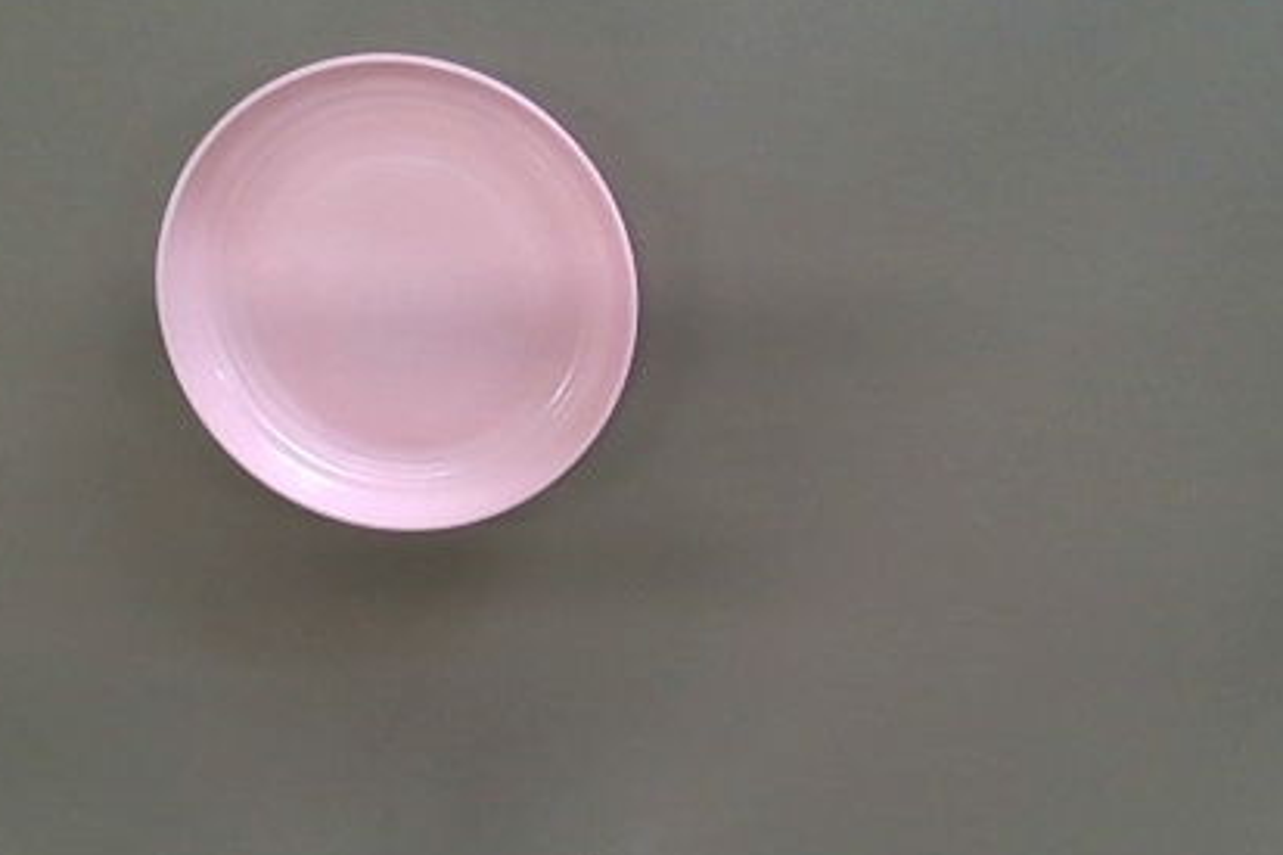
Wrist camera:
Looking at the picture, what's the actual width of the pink plate located at [402, 293]? Report lengths in inches. Return JSON.

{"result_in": 7.8}

What distance separates the pink plate located at [402, 293] from the camera? Report lengths in inches. Return JSON.

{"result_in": 20.4}

